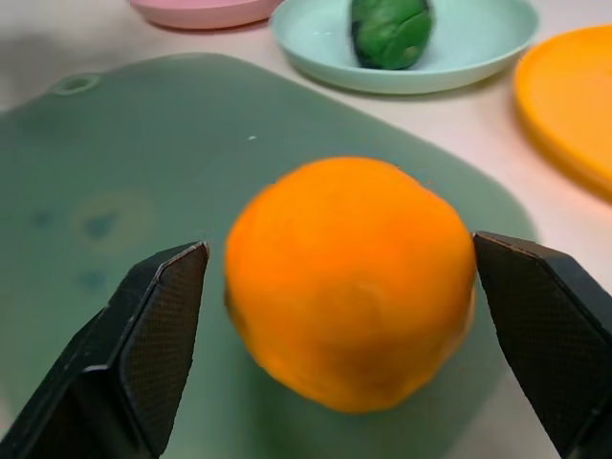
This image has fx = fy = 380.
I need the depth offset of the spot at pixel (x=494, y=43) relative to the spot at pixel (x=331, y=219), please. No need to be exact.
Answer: 7 inches
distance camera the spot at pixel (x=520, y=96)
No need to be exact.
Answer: 9 inches
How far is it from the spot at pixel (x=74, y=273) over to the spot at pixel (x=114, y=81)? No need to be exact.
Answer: 7 inches
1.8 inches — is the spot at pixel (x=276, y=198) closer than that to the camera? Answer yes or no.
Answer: No
